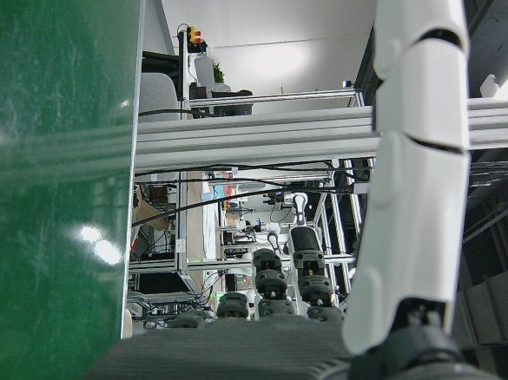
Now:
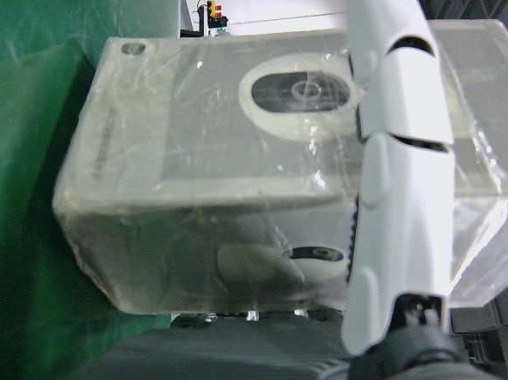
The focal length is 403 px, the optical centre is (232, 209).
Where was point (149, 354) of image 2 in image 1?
on the gripper
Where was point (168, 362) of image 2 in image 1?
on the gripper
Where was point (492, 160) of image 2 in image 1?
hidden
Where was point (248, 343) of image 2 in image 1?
on the gripper
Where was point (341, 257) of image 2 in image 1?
hidden
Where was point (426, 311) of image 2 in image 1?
on the gripper
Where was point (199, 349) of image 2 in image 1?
on the gripper
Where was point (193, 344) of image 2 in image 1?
on the gripper
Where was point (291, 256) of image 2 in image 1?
hidden
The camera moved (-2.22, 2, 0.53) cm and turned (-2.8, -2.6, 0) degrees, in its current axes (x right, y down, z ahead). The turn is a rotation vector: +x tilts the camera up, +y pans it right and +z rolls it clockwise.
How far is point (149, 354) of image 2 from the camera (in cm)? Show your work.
Match in image 1: it moves with the camera, so can't triangulate
Estimated depth ≈ 9.2 cm
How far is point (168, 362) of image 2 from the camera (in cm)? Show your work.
Match in image 1: it moves with the camera, so can't triangulate
Estimated depth ≈ 8.8 cm
